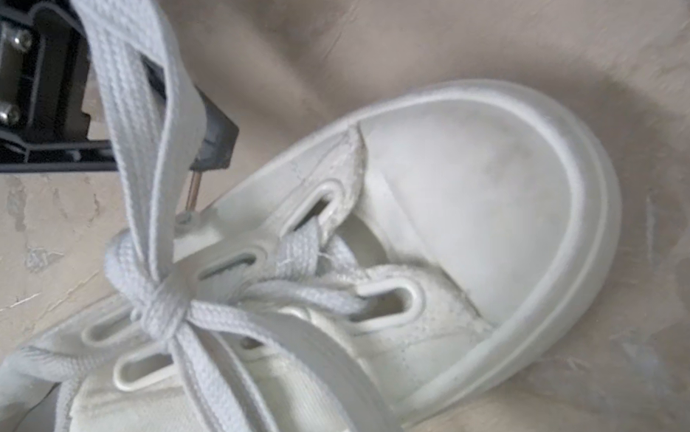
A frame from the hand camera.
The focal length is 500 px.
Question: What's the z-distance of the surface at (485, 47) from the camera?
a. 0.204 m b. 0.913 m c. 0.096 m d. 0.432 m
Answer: a

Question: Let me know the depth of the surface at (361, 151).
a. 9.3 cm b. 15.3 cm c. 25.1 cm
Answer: b

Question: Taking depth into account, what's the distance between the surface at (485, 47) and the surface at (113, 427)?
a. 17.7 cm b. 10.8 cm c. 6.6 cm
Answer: a

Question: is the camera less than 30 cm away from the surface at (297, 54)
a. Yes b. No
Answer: a

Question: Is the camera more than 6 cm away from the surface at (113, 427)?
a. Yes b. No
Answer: a

